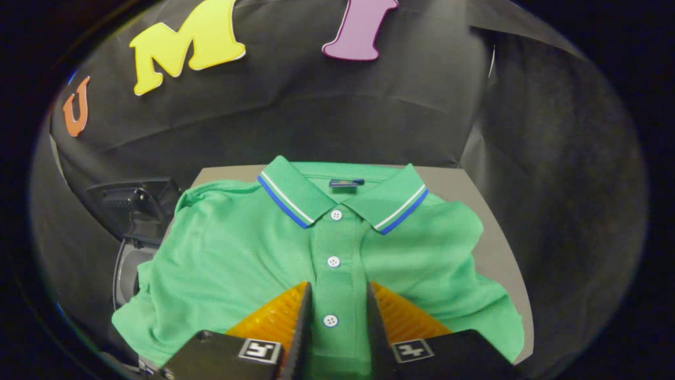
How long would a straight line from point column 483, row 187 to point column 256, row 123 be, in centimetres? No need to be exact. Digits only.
68
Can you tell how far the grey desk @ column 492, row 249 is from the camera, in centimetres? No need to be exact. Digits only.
16
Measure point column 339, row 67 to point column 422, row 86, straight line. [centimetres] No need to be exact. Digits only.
22
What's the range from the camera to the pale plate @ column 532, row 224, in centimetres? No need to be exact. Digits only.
not found
